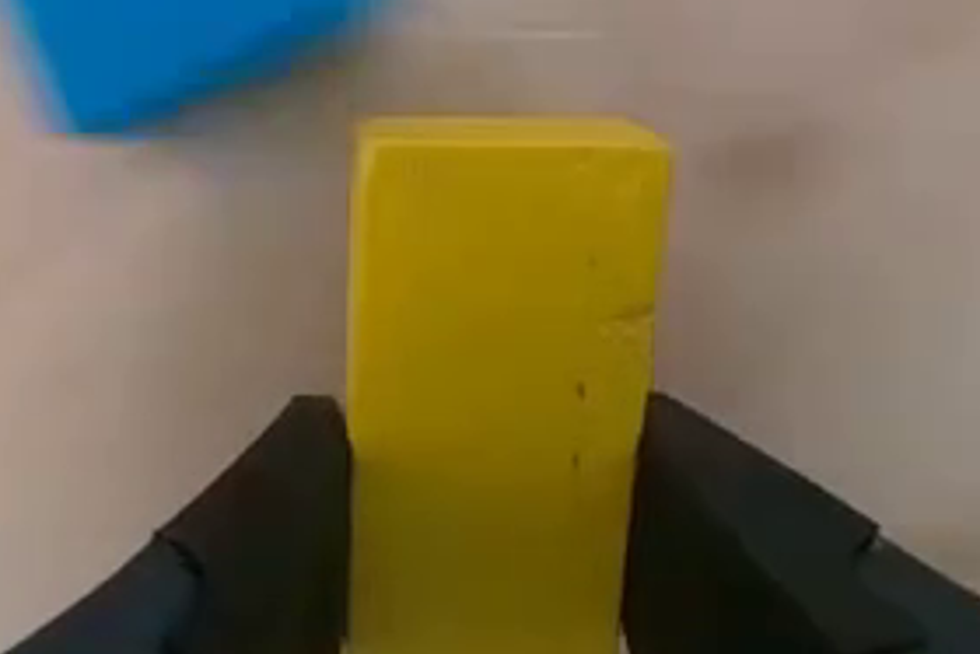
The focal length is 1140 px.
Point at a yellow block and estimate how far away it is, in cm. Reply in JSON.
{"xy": [505, 204], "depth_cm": 8.6}
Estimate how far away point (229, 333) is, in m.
0.122
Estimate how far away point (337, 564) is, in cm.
9.1
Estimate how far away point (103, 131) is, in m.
0.099
